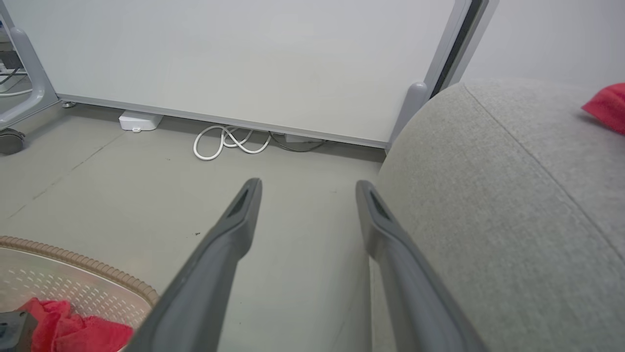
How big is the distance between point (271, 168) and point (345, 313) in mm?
375

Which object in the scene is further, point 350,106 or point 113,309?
point 350,106

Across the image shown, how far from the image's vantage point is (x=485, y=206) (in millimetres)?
145

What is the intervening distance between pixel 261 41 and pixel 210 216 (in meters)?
0.38

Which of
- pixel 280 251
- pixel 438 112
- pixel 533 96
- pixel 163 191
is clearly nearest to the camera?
pixel 533 96

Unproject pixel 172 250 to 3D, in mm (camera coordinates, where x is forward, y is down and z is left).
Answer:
(424, 136, 246)

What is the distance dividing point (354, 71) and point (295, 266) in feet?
1.39

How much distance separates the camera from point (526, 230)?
0.12m

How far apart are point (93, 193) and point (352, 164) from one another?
61.3 centimetres

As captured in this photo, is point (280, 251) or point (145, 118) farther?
point (145, 118)

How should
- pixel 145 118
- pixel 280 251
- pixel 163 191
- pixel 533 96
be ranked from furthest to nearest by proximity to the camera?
pixel 145 118 → pixel 163 191 → pixel 280 251 → pixel 533 96

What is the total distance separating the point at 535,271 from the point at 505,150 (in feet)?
0.28

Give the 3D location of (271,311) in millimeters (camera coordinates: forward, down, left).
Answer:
(367, 213, 59)

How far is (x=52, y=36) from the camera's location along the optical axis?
53.1 cm

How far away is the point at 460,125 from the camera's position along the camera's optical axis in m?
0.21

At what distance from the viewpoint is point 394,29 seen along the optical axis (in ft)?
1.52

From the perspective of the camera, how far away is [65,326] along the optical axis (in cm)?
25.3

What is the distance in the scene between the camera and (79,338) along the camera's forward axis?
25.1 centimetres

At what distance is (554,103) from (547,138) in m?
0.06

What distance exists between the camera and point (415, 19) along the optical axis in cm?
44.8

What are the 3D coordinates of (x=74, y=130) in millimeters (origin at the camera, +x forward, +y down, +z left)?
(642, -122, 659)

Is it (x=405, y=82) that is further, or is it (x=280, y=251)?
(x=405, y=82)

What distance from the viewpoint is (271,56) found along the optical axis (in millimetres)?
519
